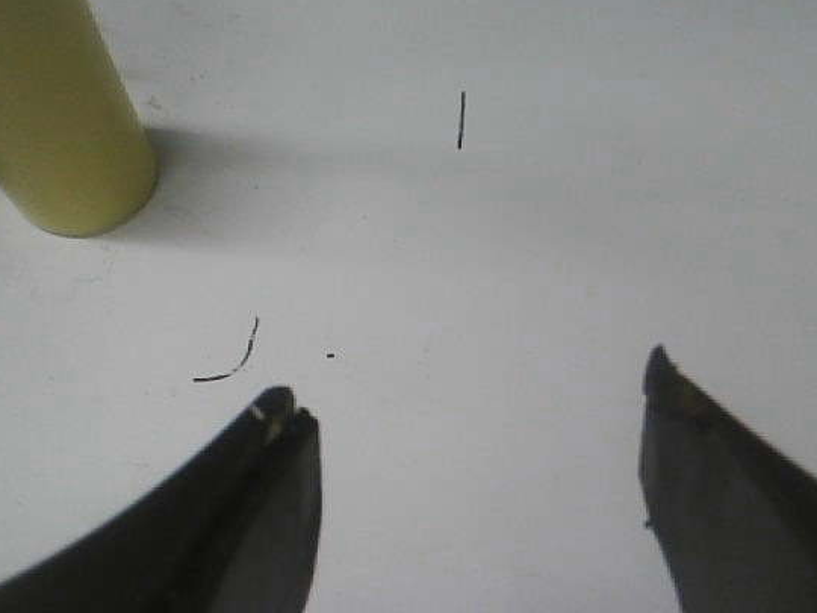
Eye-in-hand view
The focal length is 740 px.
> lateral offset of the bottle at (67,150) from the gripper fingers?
Left by 15.8 centimeters
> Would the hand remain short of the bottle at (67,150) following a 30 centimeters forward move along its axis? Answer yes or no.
No
